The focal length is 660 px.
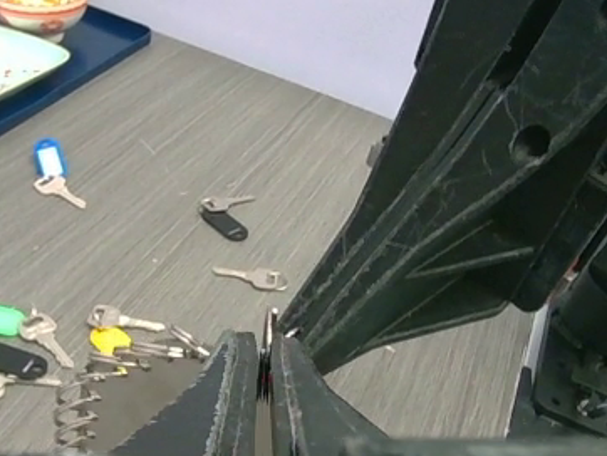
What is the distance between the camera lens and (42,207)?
1.753 ft

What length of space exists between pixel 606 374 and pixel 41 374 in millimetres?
407

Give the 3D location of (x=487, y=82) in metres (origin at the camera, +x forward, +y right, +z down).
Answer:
(0.164, 0.044, -0.035)

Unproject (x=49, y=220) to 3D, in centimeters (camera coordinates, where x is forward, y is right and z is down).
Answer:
(52.3, -20.5, -0.6)

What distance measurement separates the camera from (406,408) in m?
0.447

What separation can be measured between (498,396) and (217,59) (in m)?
0.536

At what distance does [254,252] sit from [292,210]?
7.4cm

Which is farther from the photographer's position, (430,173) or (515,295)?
(515,295)

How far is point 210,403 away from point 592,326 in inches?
18.29

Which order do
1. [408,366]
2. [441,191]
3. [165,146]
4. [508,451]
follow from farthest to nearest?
[165,146] > [408,366] > [441,191] > [508,451]

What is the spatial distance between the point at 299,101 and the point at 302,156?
0.122 meters

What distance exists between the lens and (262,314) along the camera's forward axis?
19.26 inches

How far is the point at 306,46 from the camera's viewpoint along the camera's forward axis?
2.689 ft

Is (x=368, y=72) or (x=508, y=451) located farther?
(x=368, y=72)

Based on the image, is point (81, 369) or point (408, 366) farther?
point (408, 366)

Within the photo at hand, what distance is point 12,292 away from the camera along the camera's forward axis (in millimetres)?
455

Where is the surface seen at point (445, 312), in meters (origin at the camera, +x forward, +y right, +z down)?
(0.193, 0.041, 0.025)

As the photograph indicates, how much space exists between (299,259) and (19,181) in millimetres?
248

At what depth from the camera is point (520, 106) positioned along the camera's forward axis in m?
0.159

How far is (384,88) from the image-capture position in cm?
80.4

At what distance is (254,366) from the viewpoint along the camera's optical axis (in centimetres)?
12.2

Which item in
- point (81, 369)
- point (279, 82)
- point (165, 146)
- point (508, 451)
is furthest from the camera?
point (279, 82)

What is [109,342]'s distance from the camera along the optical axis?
43.3cm
